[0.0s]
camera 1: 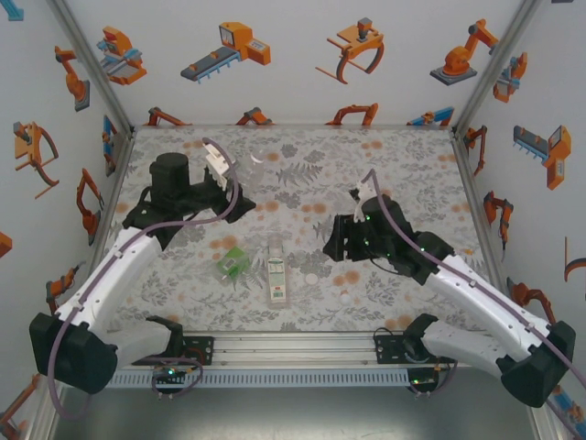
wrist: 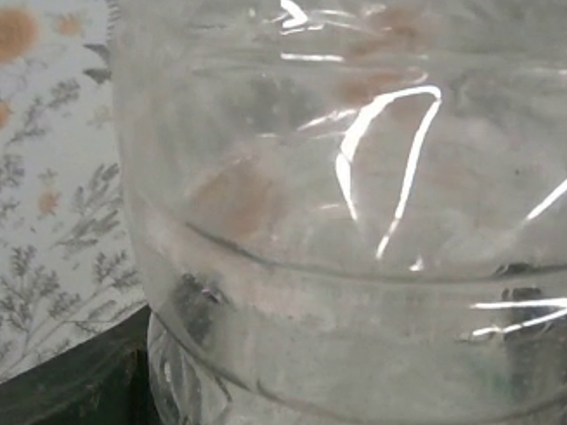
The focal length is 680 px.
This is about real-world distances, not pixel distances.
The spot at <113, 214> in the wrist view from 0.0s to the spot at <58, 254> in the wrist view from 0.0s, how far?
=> The distance is about 1.5 inches.
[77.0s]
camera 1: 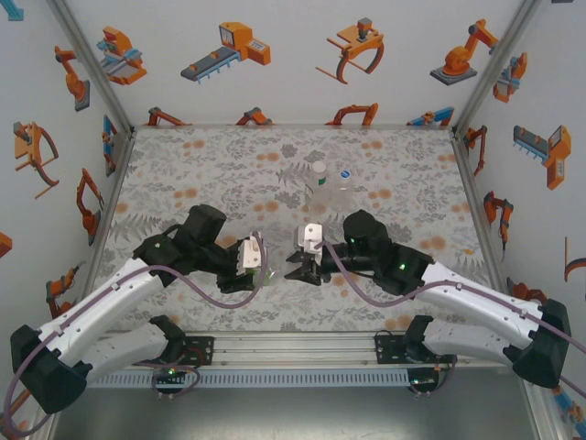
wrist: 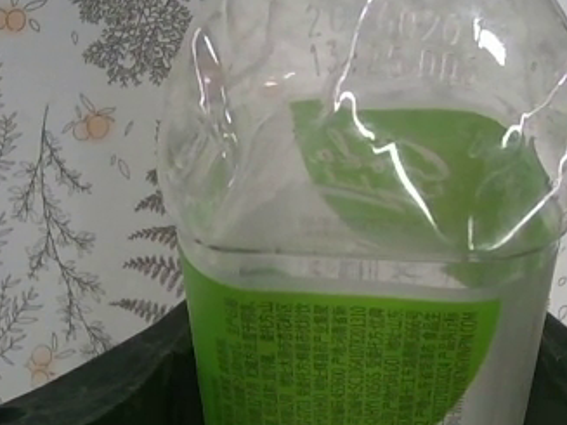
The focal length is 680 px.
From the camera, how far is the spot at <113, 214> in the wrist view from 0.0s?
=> 16.2 inches from the camera.
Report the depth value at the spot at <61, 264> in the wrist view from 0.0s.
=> Close to 15.9 inches.
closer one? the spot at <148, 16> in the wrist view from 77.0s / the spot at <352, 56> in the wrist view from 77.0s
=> The spot at <352, 56> in the wrist view from 77.0s is the nearer one.
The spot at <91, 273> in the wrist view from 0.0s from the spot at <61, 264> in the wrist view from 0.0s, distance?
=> Roughly 0.7 inches.
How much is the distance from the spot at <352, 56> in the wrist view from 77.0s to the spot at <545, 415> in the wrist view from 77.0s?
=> Close to 2.2 inches.
